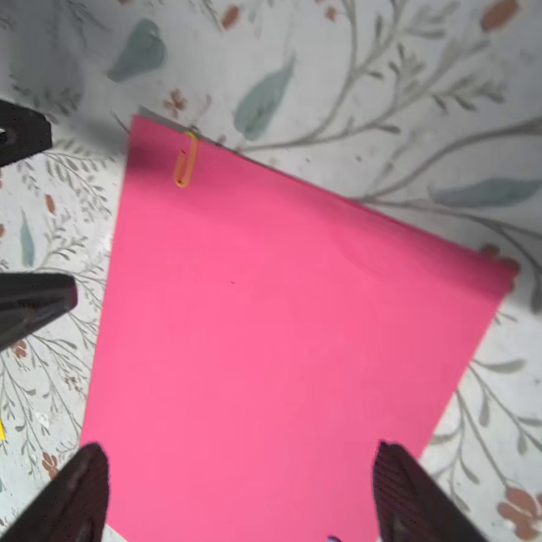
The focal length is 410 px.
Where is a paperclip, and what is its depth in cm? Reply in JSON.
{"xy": [184, 169], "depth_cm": 17.0}
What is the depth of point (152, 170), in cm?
17.8
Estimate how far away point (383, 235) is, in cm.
13.8
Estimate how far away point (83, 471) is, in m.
0.083
